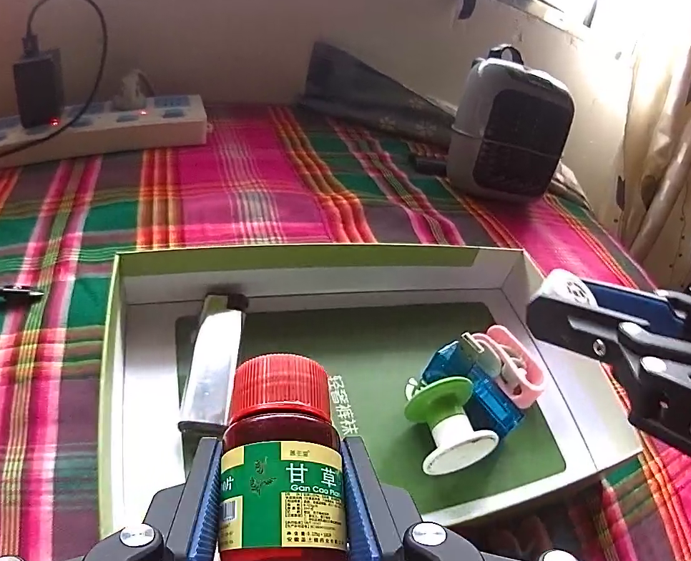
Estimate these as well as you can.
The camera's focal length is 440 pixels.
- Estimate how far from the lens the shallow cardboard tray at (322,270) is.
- 234 mm
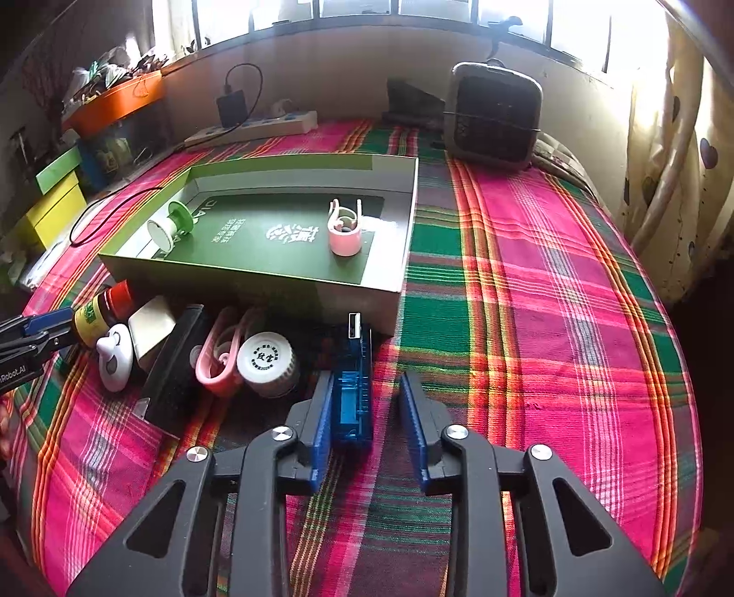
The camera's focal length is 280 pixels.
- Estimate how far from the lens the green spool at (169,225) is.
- 183 mm
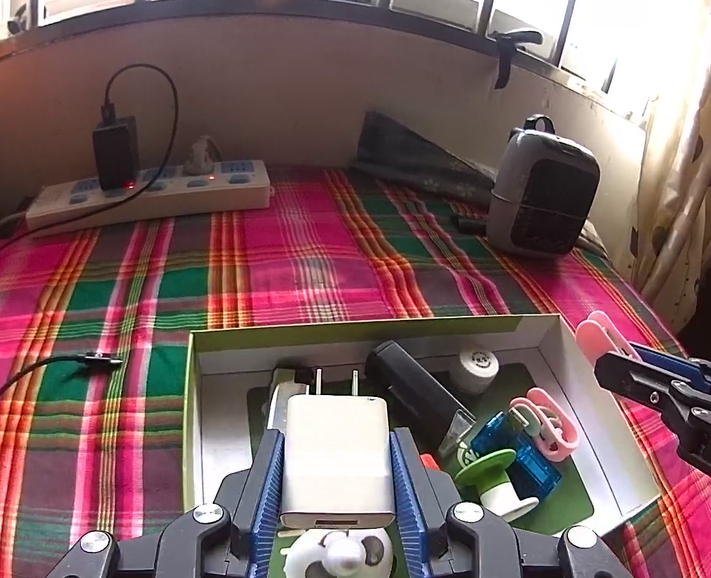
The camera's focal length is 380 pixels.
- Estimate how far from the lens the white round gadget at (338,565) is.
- 115 mm
